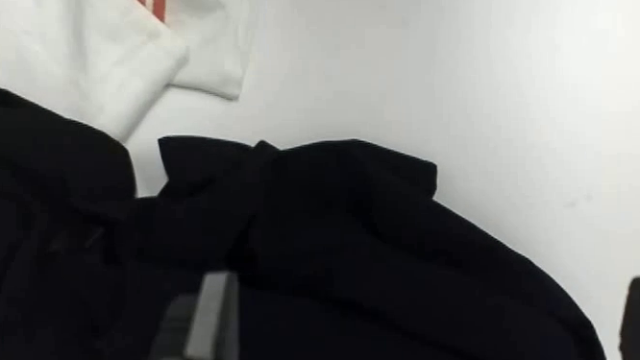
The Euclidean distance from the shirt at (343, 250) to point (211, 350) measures 36.5 cm.
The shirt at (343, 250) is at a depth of 48.6 cm.
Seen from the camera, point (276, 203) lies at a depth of 48.5 cm.
